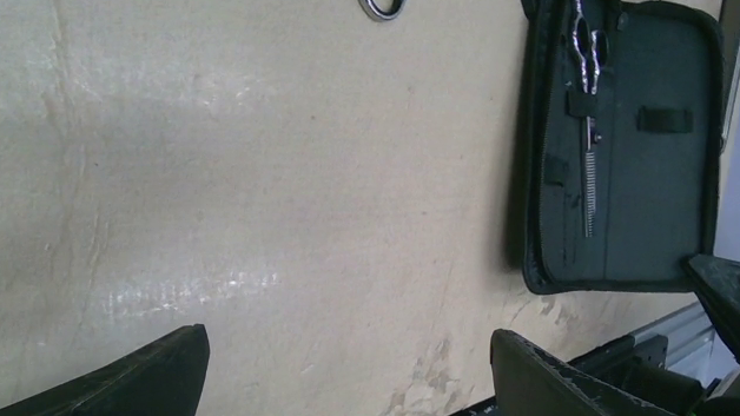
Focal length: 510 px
Gripper fingertips to the scissors at (589,41), straight line: more than 50 centimetres?
A: Yes
B: No
-> B
The black case at (655,109) remains still. In the picture, must the scissors at (589,41) travel down or up to get to it?
A: up
B: down
-> B
Assuming the gripper does not move, does the black case at (655,109) need to slide leftward to line up with it?
A: Yes
B: No
-> A
Would a 60 centimetres advance along the gripper axis leave the fingertips short of the level of the black case at (655,109)?
A: Yes
B: No
-> B
